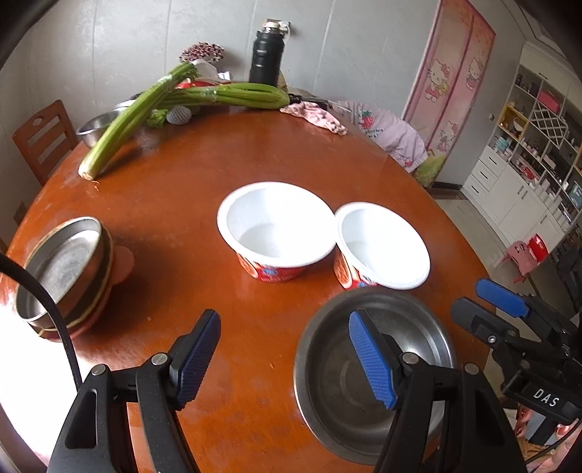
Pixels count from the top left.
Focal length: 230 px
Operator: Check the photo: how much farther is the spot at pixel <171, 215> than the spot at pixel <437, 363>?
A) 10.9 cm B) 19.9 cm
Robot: A
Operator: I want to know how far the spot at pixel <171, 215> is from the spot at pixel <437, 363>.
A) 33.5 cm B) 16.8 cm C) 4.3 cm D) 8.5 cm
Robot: A
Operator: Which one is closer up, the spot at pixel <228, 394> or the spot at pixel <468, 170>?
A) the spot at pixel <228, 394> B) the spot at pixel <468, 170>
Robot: A
